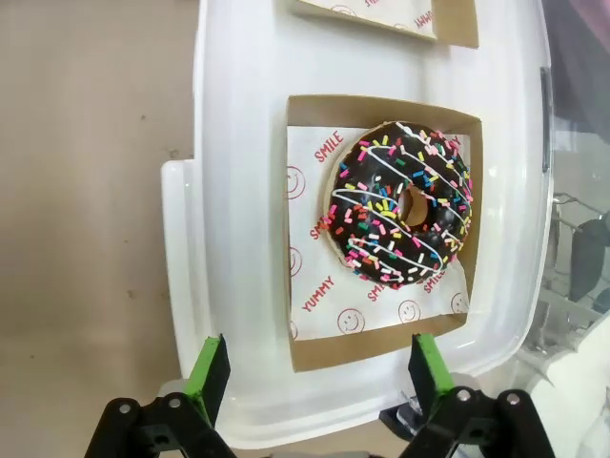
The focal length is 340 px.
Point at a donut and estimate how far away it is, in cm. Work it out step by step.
Pixel: (398, 193)
Edge pixels: (375, 281), (421, 126)
Size in pixels = √((421 − 375)² + (281 − 126)²) = 162 px
Real size ≈ 8.8 cm
Distance = focal length × real size / size in pixels = 340 × 8.8 / 162 = 18.5 cm
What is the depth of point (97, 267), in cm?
16.3
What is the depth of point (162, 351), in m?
0.184
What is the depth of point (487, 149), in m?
0.234
